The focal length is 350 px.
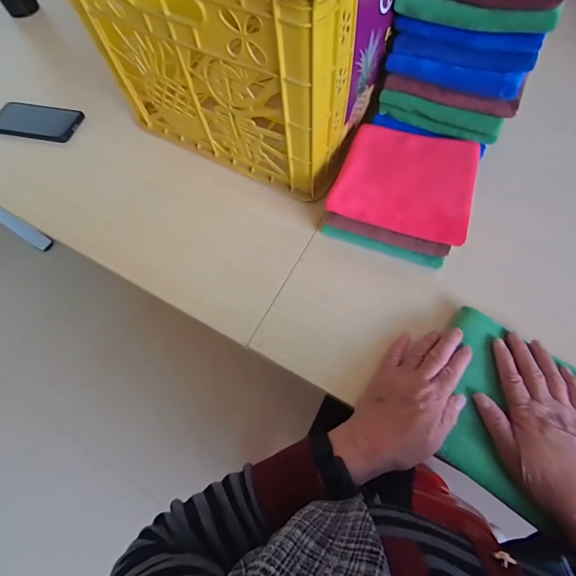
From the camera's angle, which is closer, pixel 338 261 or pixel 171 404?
pixel 338 261

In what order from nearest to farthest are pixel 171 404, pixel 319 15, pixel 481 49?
pixel 319 15, pixel 481 49, pixel 171 404

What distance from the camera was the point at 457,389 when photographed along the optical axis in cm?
37.8

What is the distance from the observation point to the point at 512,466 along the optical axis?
1.126 ft

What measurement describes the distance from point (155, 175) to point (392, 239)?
1.242 ft

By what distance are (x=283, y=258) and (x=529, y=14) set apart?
39.4cm

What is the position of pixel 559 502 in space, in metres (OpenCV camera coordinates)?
(0.234, 0.182, 0.316)

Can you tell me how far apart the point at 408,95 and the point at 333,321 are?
0.344 m

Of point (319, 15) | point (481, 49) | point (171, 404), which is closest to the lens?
point (319, 15)

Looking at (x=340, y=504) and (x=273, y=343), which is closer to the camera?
(x=340, y=504)

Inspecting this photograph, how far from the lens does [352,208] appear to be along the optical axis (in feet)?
1.385

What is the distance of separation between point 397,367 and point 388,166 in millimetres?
261

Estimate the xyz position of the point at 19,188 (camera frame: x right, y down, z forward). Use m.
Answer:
(-0.422, -0.160, 0.536)

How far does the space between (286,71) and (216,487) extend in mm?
419

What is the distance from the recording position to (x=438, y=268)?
1.484ft

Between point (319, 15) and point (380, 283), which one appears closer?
point (319, 15)

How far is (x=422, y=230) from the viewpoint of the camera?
16.12 inches

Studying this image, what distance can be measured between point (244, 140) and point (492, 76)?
1.073 ft

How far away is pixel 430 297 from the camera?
0.450 m

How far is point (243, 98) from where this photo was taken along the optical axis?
15.79 inches

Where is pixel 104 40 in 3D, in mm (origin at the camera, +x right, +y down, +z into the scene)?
(-260, -351, 457)

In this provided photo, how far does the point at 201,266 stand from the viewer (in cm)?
49.6

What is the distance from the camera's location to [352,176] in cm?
43.9
